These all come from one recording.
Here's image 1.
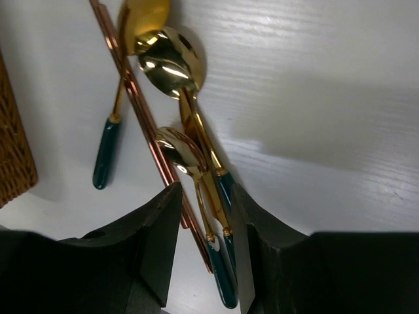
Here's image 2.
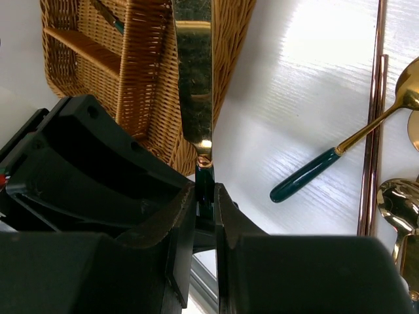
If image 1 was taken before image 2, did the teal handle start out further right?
No
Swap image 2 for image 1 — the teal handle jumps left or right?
Left
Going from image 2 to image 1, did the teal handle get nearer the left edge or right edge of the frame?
Left edge
